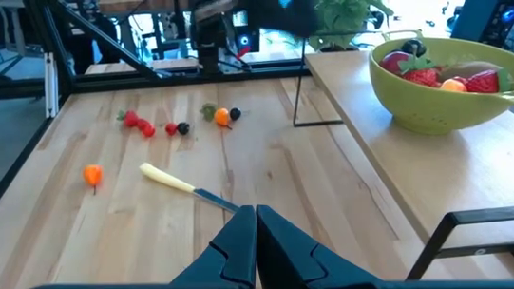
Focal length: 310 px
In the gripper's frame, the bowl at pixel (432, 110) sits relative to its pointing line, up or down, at 0.7 centimetres up.
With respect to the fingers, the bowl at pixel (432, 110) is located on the right.
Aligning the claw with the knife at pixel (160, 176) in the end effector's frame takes 12.8 centimetres left and 13.3 centimetres down.
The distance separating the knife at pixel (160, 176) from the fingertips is 42.0 centimetres.
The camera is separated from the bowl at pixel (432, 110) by 28.6 centimetres.
